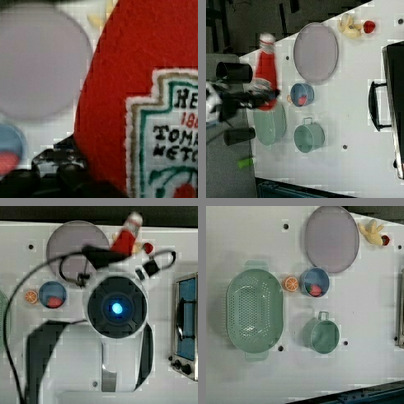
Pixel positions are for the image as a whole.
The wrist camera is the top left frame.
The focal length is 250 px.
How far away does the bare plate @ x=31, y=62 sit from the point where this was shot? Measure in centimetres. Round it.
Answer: 49 centimetres
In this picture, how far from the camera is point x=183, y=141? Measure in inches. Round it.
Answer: 5 inches
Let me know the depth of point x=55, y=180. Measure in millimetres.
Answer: 106 millimetres
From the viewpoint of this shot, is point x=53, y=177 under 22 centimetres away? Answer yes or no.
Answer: Yes
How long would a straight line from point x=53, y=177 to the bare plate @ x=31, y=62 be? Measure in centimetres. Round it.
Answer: 41 centimetres
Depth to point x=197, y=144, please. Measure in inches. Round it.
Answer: 5 inches
